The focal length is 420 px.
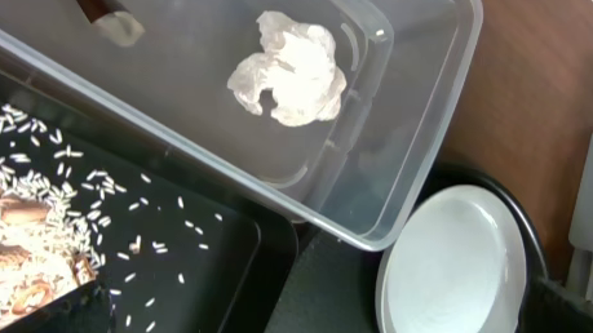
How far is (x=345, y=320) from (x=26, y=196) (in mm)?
242

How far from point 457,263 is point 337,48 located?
0.24 metres

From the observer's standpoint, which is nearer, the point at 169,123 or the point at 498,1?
the point at 169,123

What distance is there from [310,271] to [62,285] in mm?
166

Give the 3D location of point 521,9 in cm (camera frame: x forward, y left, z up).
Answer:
(45.7, -25.7, 17.9)

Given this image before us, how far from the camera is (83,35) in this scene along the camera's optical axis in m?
0.25

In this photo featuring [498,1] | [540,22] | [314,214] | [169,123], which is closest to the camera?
[314,214]

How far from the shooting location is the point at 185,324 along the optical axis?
0.934 ft

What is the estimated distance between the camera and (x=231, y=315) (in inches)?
11.80

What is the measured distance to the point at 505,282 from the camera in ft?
1.39

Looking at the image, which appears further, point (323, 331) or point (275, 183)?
point (323, 331)

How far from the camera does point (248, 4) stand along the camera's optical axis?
0.982ft

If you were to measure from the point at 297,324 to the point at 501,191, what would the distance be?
0.782ft

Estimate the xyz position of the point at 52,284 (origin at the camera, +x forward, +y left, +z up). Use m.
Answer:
(0.246, 0.138, -0.067)

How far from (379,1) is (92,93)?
0.24 meters

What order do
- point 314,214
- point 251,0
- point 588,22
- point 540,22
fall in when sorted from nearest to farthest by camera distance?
1. point 314,214
2. point 251,0
3. point 540,22
4. point 588,22

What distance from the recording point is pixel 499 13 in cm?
43.9

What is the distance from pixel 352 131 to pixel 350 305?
0.14m

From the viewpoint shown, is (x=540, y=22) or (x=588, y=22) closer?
(x=540, y=22)

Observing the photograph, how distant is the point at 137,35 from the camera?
0.24 meters

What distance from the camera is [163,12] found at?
0.27m

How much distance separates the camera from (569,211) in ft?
1.64

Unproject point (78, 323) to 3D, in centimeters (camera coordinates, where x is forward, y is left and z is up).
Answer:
(8.5, 4.3, -3.1)
